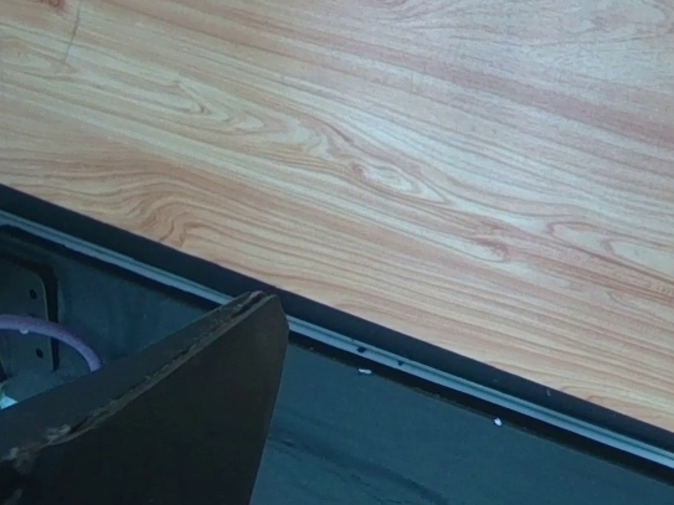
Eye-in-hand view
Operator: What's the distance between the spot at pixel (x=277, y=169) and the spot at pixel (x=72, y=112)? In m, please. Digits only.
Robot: 0.130
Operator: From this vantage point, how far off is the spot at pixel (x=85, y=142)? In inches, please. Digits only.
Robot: 17.9
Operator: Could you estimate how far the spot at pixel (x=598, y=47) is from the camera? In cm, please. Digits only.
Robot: 28.0
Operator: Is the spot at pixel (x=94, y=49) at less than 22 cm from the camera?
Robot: No
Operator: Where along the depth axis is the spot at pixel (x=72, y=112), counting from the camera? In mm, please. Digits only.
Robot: 451
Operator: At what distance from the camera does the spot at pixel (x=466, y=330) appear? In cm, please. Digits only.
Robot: 36.0
